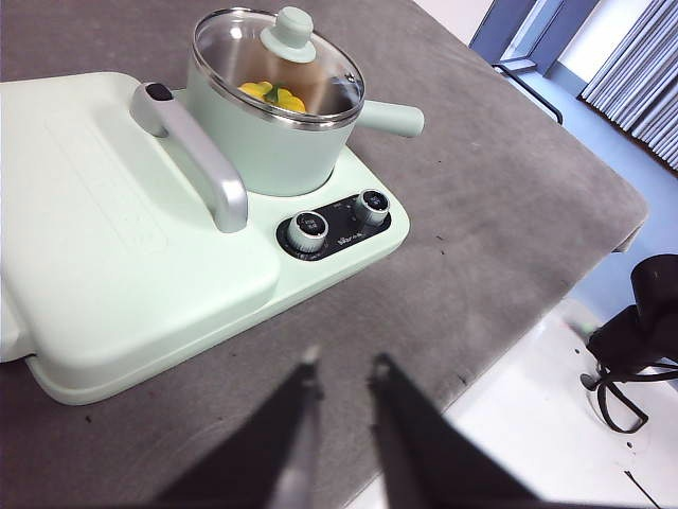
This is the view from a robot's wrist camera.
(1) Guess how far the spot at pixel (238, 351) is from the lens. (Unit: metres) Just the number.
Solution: 0.400
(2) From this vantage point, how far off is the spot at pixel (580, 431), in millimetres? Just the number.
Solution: 475
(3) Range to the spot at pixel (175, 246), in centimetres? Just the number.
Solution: 33.2
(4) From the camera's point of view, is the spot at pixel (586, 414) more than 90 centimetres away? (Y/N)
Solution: N
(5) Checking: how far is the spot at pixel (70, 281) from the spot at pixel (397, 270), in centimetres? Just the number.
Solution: 32.3
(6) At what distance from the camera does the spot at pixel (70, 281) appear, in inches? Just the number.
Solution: 11.5
